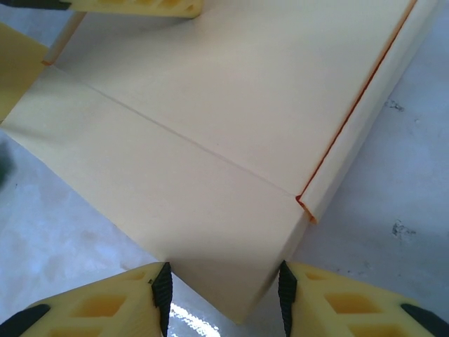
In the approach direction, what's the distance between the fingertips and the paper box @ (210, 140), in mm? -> 27 mm
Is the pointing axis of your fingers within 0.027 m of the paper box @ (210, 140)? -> no
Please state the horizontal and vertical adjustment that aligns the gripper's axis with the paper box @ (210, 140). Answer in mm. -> left by 6 mm / up by 39 mm
